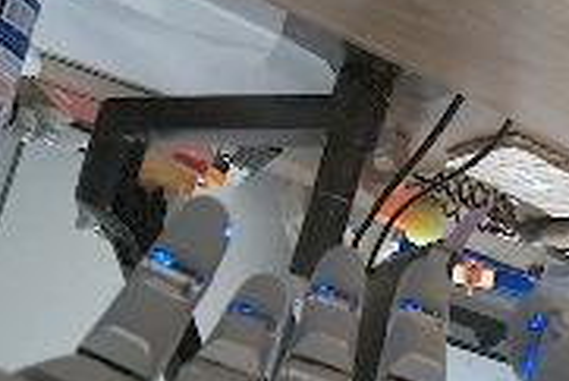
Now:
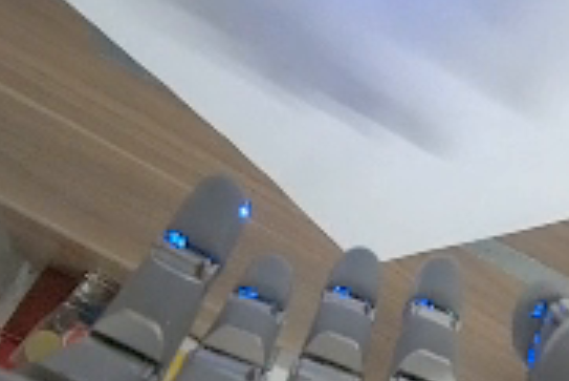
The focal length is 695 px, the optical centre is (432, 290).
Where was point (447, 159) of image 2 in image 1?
out of view
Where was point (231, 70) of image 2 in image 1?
out of view
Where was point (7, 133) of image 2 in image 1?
out of view
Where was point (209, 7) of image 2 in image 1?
out of view
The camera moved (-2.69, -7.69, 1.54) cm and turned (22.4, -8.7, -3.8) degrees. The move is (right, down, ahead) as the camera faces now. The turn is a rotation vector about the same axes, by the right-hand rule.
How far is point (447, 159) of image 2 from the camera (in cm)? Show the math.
Match in image 1: out of view, so can't triangulate
Estimated depth: about 23.5 cm
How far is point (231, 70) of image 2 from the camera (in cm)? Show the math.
Match in image 1: out of view, so can't triangulate
Estimated depth: about 24.5 cm
